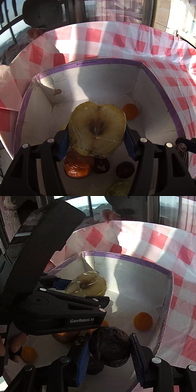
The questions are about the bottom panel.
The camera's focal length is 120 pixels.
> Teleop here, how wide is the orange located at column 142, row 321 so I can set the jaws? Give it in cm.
4.2
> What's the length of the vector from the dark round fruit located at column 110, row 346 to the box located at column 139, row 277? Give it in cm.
21.1
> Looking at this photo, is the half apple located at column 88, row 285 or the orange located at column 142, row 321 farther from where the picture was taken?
orange
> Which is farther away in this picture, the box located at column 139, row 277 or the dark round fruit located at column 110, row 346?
box
